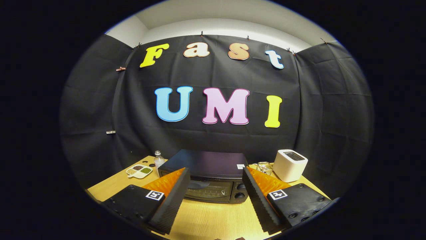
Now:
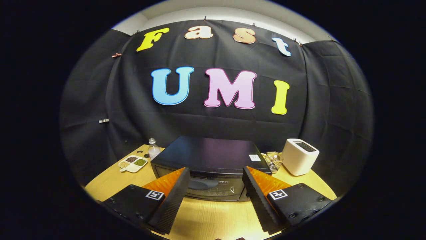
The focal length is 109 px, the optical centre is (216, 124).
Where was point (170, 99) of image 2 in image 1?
[172, 116]
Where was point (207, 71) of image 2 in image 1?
[205, 90]
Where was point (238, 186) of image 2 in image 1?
[229, 189]
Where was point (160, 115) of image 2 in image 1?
[163, 130]
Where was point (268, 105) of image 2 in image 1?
[261, 119]
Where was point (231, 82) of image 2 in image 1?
[226, 101]
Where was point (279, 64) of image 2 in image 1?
[271, 78]
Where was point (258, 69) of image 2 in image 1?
[251, 85]
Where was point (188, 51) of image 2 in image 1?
[187, 70]
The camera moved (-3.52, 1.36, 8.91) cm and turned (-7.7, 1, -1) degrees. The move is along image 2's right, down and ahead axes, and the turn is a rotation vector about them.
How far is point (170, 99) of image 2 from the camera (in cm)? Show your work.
Same point in image 1: (172, 116)
Lens distortion: too large to triangulate
Depth by eye ≈ 69.8 cm
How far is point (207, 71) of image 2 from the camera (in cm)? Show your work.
Same point in image 1: (205, 90)
Lens distortion: too large to triangulate
Depth by eye ≈ 67.3 cm
